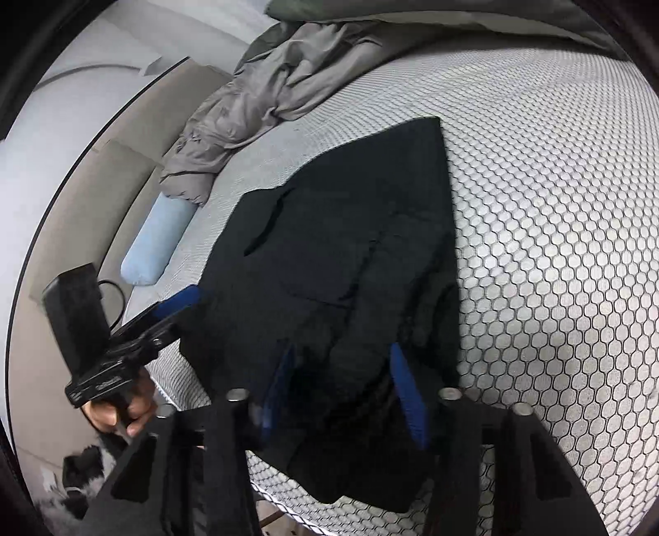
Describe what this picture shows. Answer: Gripper jaws reach toward a piece of dark fabric on a bed with a honeycomb-patterned cover, while a hand holds another gripper device at the left.
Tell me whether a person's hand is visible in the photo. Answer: Yes, at the lower left.
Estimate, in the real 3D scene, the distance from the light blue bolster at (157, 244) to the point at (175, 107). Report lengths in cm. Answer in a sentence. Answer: The actual distance between the light blue bolster at (157, 244) and the point at (175, 107) is close to 117.3cm.
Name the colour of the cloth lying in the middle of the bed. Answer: The cloth is black.
